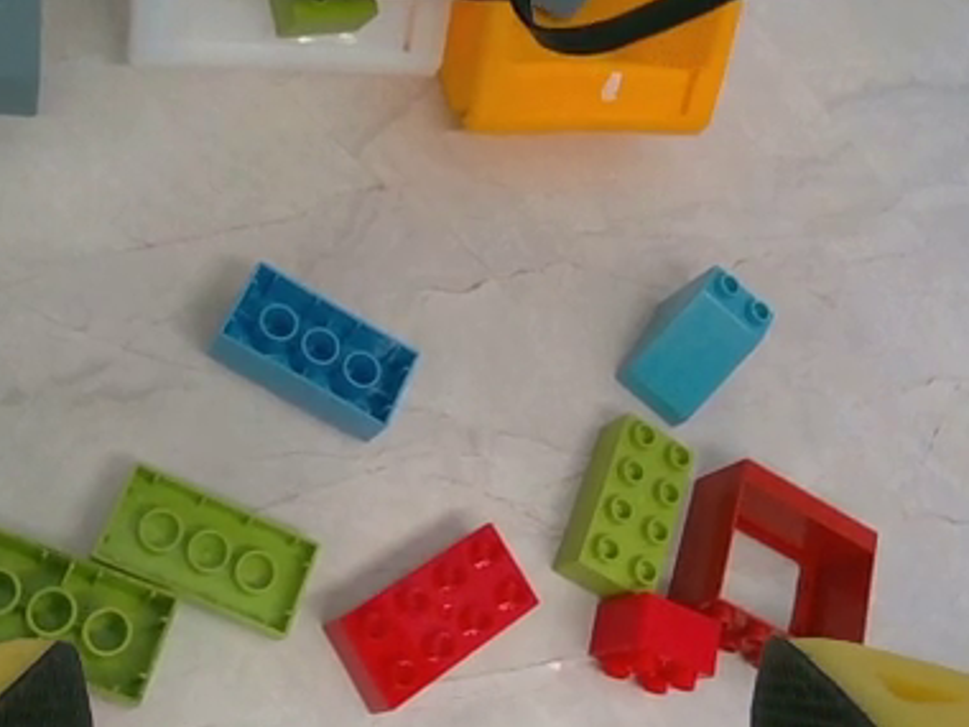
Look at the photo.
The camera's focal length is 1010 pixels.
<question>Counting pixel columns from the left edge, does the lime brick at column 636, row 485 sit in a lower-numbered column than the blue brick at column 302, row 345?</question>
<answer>no</answer>
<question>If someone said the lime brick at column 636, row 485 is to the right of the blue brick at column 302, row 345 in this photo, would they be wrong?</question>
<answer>no</answer>
